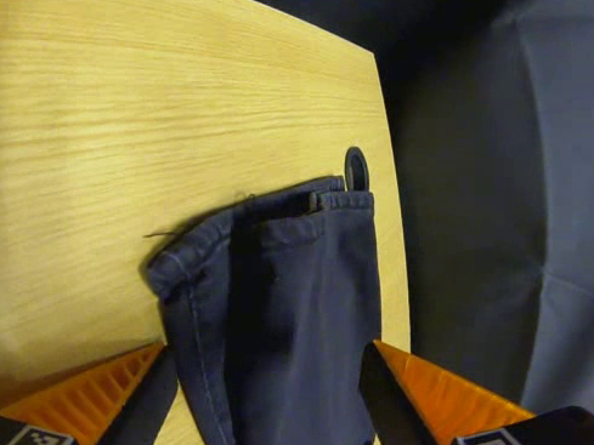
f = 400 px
### how far away is the spot at pixel <584, 294> from the camera in this shot
Close to 37.5 centimeters.

### how far away is the spot at pixel <66, 382> from the camera in this shot
Close to 10.1 centimeters.

### how far away is the spot at pixel <558, 70> from the camera in this shot
Close to 32.4 centimeters.

### how far away is the spot at pixel <541, 214> from the camera in this shot
Close to 37.6 centimeters.

### how far away is the spot at pixel <407, 209> from the camera in this shot
Close to 46.5 centimeters.

### how far away is the spot at pixel <518, 176> from the camera in this shot
Close to 37.8 centimeters.

### What depth would a depth sensor at the camera report for the spot at pixel <434, 160>?
The camera is 42.8 centimeters from the spot at pixel <434, 160>.

